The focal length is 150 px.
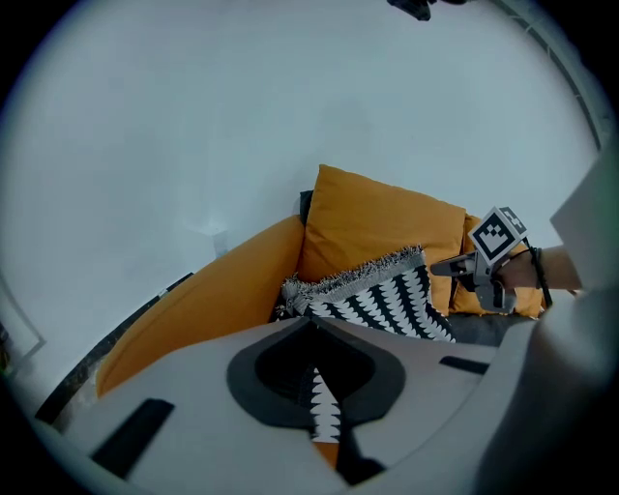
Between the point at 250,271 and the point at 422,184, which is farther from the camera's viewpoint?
the point at 422,184

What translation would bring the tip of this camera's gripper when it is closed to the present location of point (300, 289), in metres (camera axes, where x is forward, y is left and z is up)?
(0.212, 0.030, -0.043)

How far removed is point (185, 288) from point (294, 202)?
513 millimetres

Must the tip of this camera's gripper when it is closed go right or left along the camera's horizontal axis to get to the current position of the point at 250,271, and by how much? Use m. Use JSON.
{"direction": "left", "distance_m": 0.106}

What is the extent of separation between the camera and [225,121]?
495 millimetres

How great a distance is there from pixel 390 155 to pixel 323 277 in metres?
0.501

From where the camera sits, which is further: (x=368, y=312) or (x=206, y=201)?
(x=206, y=201)

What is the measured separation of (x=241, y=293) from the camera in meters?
0.195

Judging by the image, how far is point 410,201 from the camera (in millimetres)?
359

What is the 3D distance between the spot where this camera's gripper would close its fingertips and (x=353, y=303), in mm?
263

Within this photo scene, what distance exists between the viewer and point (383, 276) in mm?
340

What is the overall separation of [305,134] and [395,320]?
0.676 metres

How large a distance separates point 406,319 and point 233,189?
0.820m

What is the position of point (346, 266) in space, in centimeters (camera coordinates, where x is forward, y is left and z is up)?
(36.7, -9.4, -4.9)

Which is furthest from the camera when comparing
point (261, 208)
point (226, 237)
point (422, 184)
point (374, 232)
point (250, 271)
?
point (226, 237)

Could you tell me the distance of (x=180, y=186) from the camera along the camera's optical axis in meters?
0.636

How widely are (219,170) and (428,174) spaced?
3.005ft

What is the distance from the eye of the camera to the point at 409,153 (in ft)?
1.400

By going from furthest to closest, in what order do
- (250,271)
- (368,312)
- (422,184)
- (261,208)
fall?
(261,208)
(422,184)
(368,312)
(250,271)

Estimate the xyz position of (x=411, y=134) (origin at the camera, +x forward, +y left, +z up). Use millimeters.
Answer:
(397, -377, 418)

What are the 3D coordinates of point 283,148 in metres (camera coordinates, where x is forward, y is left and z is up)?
(0.516, 0.104, 0.396)

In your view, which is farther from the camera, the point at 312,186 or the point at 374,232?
the point at 312,186

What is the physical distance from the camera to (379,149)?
45.0 cm

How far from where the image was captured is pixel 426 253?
337 mm

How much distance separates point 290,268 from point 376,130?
0.570 metres

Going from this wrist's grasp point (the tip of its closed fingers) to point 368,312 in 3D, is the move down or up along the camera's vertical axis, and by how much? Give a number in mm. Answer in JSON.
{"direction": "down", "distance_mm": 102}

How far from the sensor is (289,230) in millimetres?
408
